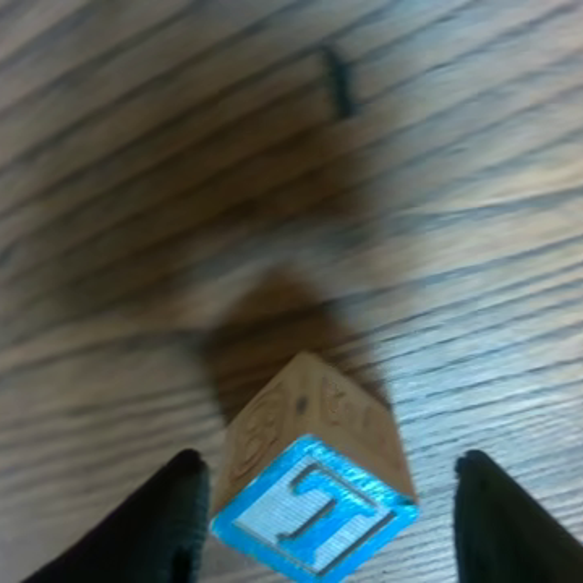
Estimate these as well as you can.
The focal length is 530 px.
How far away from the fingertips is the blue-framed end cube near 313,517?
0.9cm
